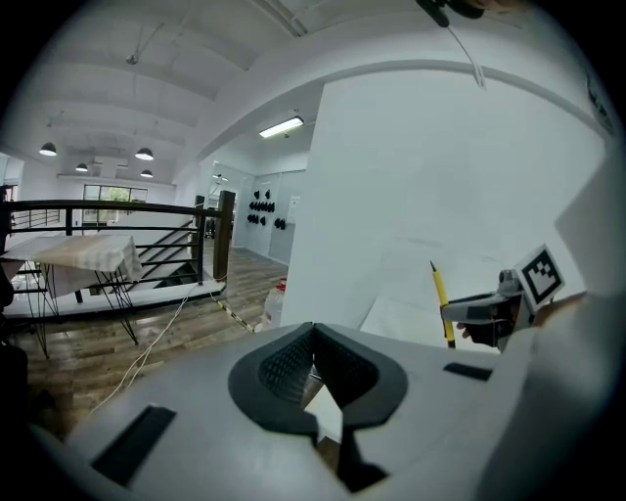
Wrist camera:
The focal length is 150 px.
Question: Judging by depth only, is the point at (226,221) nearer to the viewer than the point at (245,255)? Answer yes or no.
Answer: yes

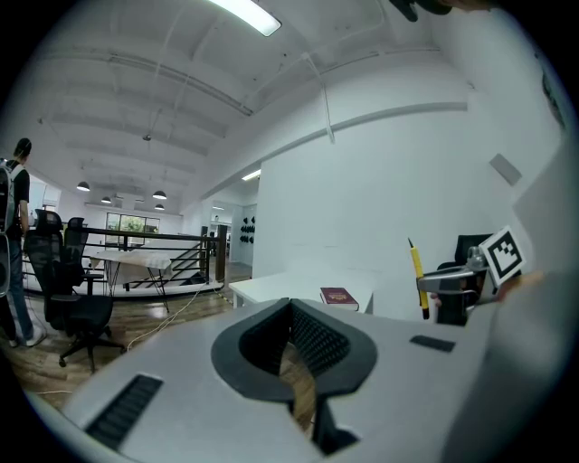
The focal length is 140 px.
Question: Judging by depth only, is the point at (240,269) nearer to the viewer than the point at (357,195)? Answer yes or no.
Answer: no

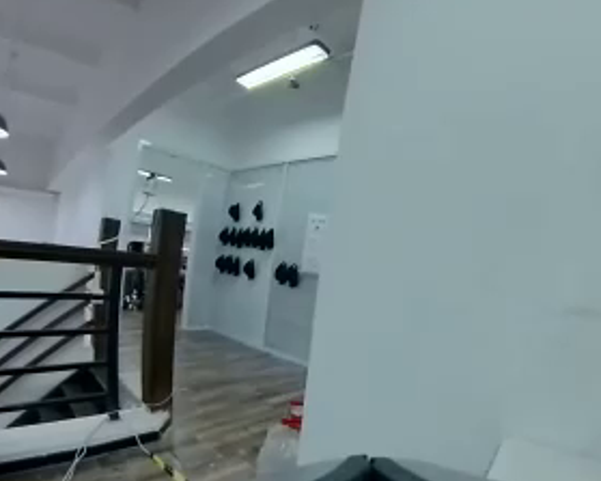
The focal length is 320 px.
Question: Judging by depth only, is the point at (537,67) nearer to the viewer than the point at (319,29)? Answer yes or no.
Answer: yes

